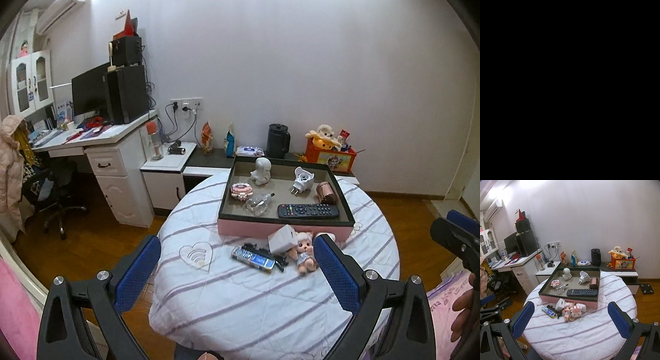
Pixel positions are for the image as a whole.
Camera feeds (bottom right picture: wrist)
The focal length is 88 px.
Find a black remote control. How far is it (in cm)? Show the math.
Location: (582, 292)
Endpoints: (566, 292), (597, 292)
Span in the image = 597 − 566 = 31 px
Real span ≈ 15.3 cm
Distance = focal length × real span ÷ span in the image = 88 × 15.3 ÷ 31 = 43.4 cm
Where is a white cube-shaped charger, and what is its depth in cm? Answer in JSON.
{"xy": [561, 303], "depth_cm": 34.5}
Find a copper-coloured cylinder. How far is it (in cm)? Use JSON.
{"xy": [594, 283], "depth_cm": 41.0}
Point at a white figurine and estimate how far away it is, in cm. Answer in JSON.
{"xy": [566, 274], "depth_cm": 52.0}
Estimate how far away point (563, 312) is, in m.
0.34
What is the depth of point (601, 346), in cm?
20.8
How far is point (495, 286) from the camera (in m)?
1.27
